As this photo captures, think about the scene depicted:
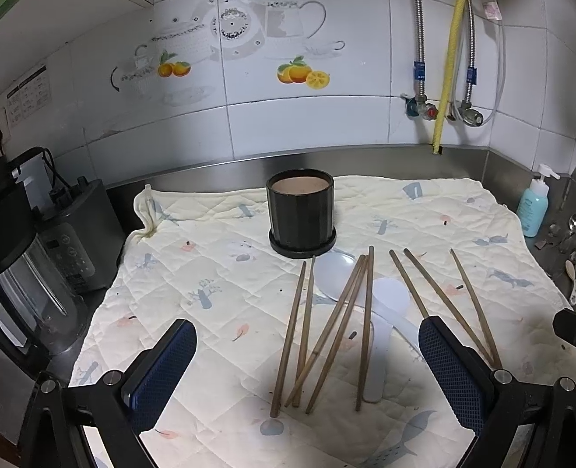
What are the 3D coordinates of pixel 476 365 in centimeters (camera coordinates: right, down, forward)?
(6.0, 4.2, 6.4)

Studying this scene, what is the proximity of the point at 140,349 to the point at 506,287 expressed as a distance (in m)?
0.537

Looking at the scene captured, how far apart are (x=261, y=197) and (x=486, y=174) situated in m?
0.592

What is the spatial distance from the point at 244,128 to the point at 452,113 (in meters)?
0.469

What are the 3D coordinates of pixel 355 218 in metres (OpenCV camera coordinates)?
(0.129, -0.030, 0.507)

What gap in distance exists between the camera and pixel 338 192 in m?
0.545

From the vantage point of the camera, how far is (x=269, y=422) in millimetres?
219

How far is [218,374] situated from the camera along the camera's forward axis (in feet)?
0.881

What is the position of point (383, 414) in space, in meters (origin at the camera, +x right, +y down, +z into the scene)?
(0.092, 0.179, 0.211)

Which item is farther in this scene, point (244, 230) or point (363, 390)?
point (244, 230)

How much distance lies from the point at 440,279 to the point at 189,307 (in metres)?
0.367

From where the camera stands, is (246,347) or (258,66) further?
(258,66)

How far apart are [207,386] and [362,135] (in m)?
0.526

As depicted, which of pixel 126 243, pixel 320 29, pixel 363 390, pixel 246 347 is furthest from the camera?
pixel 126 243

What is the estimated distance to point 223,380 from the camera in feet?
0.859

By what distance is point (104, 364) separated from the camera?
0.887 feet

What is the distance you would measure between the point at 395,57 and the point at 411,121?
0.490ft

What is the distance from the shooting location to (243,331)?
31.7cm

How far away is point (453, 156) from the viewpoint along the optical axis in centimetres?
54.4

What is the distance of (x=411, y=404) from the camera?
21.3 centimetres

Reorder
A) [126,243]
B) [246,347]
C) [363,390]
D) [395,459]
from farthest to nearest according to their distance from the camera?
[126,243]
[246,347]
[363,390]
[395,459]

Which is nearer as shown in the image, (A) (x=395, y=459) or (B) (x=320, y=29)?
(A) (x=395, y=459)

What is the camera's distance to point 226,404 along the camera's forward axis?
0.781ft
